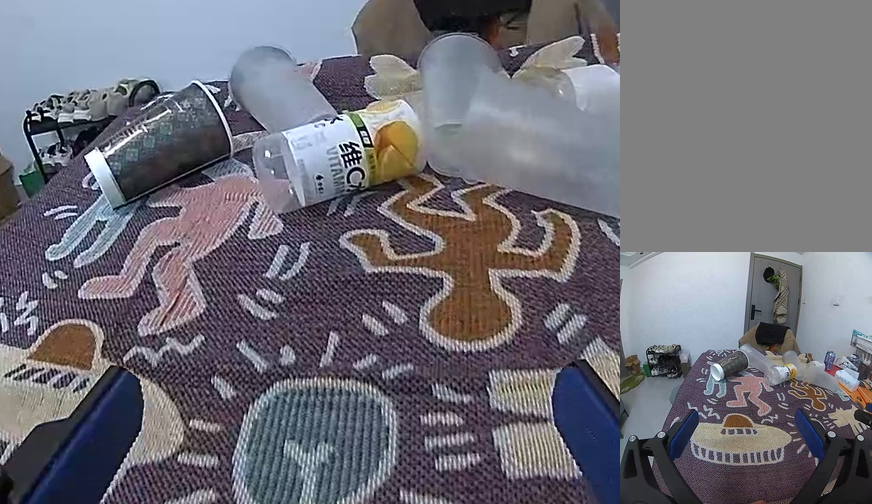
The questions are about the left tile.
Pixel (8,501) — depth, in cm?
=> 6.8
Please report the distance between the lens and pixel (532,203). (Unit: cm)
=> 36.0
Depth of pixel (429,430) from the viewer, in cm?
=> 23.2
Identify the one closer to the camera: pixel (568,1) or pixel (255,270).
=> pixel (255,270)
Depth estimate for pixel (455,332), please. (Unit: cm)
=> 28.0
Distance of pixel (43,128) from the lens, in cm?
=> 197.9
